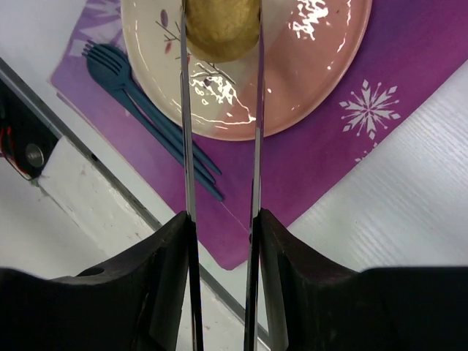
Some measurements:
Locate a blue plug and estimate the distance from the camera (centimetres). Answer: This image doesn't seem to have a blue plug in it.
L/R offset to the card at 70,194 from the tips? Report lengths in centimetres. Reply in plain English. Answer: This photo doesn't show any card.
